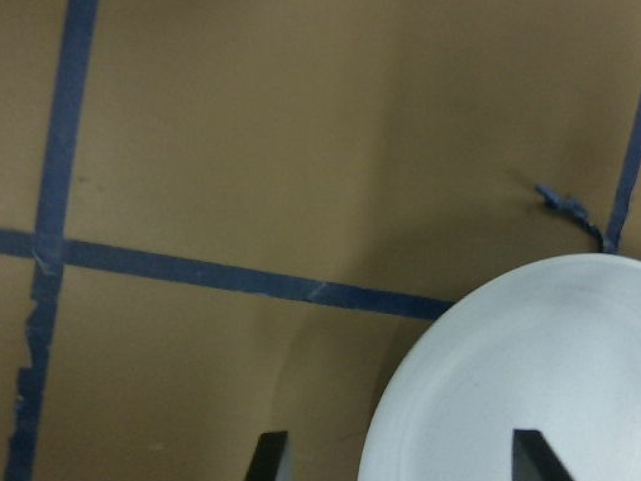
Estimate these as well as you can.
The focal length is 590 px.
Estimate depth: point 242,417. 25.0 centimetres
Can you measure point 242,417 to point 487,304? 11.5 centimetres
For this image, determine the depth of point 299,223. 24.4 centimetres
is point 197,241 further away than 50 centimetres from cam nope
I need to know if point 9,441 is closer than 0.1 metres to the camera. nope
